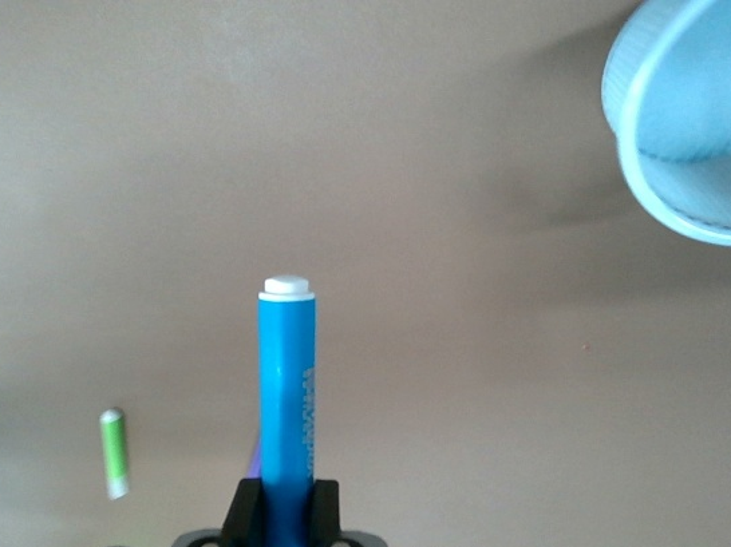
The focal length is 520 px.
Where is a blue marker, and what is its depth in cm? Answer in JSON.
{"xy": [285, 301], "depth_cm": 13.7}
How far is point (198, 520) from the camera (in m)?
0.569
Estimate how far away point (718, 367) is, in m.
0.300
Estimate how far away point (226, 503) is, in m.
0.534
